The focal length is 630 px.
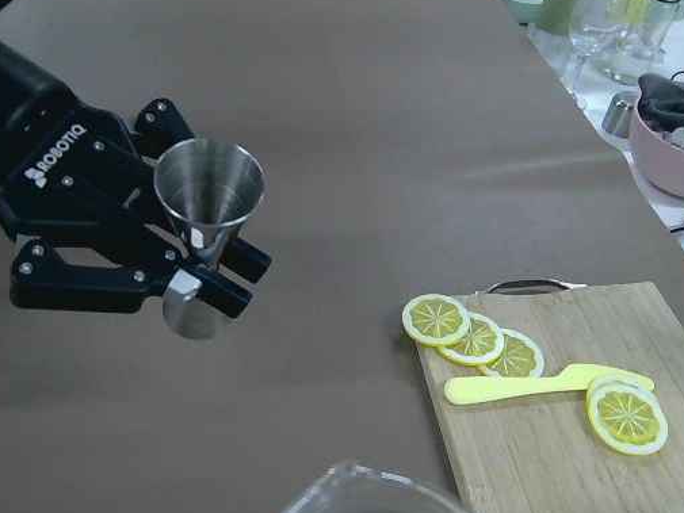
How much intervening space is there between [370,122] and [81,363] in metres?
0.463

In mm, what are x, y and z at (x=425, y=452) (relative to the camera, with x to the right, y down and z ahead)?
(64, 150, 475)

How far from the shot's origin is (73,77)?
0.823 metres

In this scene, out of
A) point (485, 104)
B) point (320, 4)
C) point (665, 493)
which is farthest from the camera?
point (320, 4)

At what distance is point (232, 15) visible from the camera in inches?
38.92

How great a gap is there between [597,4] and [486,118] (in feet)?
1.200

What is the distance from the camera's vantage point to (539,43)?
1080 mm

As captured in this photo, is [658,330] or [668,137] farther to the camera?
[668,137]

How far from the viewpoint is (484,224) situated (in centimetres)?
67.4

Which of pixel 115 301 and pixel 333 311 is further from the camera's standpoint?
pixel 333 311

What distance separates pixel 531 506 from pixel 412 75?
0.630 meters

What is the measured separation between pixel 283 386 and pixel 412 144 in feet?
1.253

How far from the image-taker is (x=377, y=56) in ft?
3.041

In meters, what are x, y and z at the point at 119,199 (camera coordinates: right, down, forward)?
(-0.107, -0.027, 0.297)

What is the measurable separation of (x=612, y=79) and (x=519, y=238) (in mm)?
627

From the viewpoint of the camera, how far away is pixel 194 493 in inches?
17.18

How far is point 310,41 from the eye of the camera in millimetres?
947

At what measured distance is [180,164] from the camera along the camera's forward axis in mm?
286

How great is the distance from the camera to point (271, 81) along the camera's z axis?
0.852 metres

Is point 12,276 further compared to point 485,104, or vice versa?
point 485,104

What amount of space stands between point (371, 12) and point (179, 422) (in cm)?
78.3

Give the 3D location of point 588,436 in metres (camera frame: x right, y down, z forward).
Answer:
(0.186, 0.136, 0.477)

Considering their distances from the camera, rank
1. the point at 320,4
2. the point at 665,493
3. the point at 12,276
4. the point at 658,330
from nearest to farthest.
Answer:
the point at 12,276
the point at 665,493
the point at 658,330
the point at 320,4
